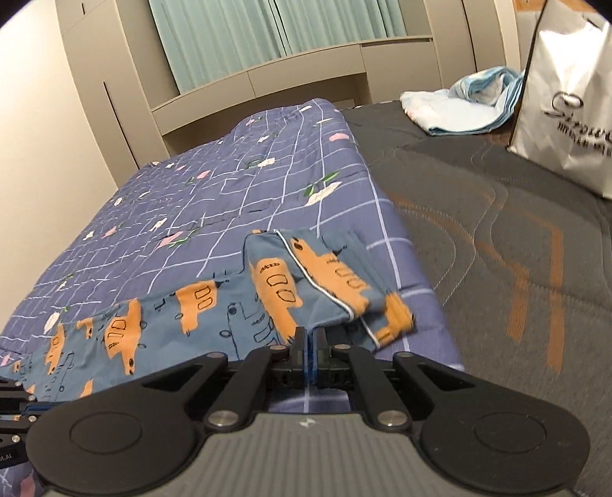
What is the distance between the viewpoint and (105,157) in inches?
68.14

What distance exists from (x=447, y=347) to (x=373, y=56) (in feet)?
5.84

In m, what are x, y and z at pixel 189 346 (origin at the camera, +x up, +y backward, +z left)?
(-0.082, -0.220, 0.099)

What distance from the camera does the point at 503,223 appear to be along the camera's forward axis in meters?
0.30

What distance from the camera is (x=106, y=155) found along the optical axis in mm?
1723

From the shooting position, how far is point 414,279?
217 millimetres

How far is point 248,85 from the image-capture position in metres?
1.54

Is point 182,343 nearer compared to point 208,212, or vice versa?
point 182,343

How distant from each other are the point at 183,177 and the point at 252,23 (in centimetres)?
168.8

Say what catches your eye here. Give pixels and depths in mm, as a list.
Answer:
- folded pants [212,307]: 254 mm
- bare grey mattress [499,268]: 248 mm

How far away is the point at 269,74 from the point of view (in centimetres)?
150.6

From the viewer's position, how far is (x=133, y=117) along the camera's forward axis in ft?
5.21

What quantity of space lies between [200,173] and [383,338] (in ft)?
2.46

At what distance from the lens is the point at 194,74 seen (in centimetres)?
185.3

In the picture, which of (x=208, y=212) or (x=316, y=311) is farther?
(x=208, y=212)

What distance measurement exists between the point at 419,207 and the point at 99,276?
564 mm

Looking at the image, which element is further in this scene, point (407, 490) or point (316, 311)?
point (316, 311)

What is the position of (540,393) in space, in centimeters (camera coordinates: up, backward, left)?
(-10.0, -13.4, -16.9)
